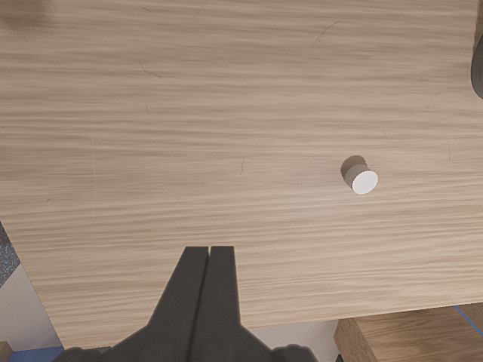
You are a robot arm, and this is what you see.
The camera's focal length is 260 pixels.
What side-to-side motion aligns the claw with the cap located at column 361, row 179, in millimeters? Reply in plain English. 106 millimeters to the right or so.
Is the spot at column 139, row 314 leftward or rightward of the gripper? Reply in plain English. The spot at column 139, row 314? left.
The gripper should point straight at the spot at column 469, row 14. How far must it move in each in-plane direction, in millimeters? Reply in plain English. Correction is 159 millimeters to the right and 117 millimeters up.
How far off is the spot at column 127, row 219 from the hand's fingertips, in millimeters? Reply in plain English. My estimate: 131 millimeters.
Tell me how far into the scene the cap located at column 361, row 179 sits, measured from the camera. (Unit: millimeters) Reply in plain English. Close to 198 millimeters.
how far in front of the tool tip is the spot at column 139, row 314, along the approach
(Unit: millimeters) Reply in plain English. The spot at column 139, row 314: 130 millimeters.
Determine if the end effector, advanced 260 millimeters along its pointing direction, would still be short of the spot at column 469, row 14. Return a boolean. false
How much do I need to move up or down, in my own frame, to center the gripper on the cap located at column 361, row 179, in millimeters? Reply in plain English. Approximately 6 millimeters up.
